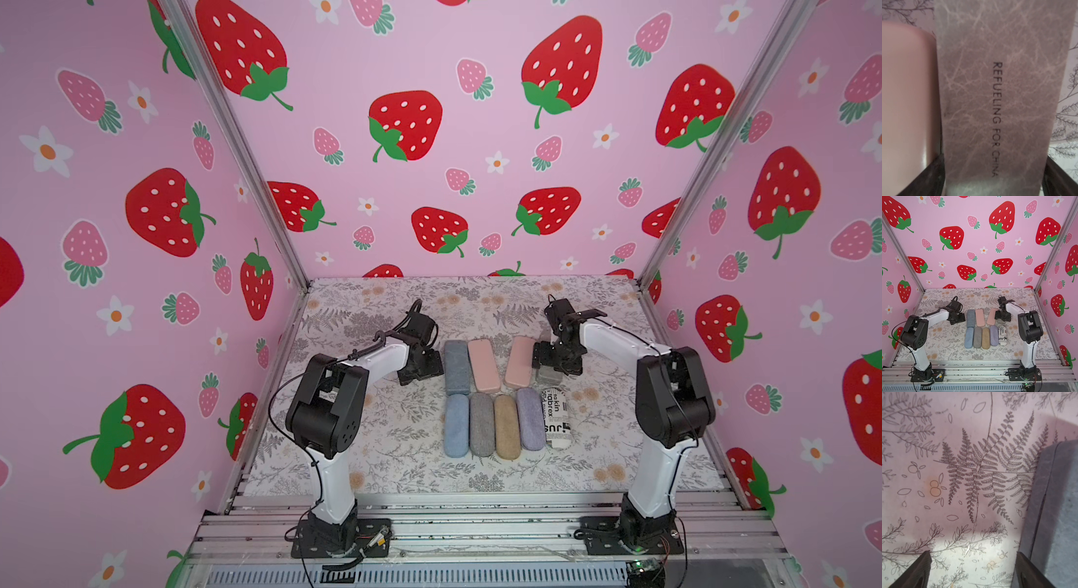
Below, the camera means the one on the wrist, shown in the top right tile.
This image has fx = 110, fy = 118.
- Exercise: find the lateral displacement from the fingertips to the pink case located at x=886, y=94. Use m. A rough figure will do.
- left by 0.07 m
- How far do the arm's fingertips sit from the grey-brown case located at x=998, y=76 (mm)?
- 69 mm
